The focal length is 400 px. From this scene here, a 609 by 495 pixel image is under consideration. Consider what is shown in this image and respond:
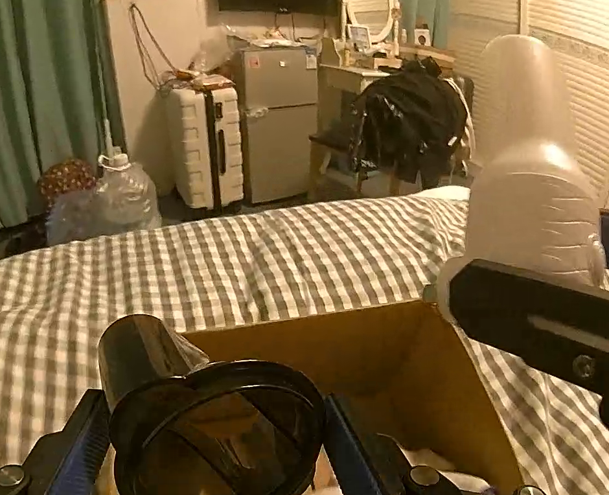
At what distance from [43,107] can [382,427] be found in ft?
6.785

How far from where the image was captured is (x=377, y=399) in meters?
0.308

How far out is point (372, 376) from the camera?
293 millimetres

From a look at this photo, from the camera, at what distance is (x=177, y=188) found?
192.1 cm

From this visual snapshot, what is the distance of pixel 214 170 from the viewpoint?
1.735 meters

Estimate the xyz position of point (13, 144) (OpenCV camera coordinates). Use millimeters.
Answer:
(-1419, -577, 1577)

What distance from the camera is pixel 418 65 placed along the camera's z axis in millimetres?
1345

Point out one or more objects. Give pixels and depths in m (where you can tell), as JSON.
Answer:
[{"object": "white suitcase", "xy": [205, 151], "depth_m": 1.665}, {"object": "open cardboard box", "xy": [361, 365], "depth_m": 0.281}, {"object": "grey-checked duvet", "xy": [37, 319], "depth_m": 0.277}, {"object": "wardrobe", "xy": [574, 47]}, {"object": "small fridge", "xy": [276, 125], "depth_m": 1.810}]

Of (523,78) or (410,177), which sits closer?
(523,78)

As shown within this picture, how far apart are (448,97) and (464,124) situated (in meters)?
0.108

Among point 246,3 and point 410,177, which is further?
point 246,3

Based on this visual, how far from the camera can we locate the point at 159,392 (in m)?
0.075

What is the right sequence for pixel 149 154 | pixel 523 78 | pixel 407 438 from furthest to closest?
pixel 149 154 → pixel 407 438 → pixel 523 78

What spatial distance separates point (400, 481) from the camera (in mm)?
70

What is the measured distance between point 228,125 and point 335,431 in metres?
1.696

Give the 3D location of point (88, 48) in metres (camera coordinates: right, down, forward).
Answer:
(-0.994, -1.032, 1.596)

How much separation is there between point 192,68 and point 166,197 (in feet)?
2.262

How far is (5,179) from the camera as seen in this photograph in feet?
5.239
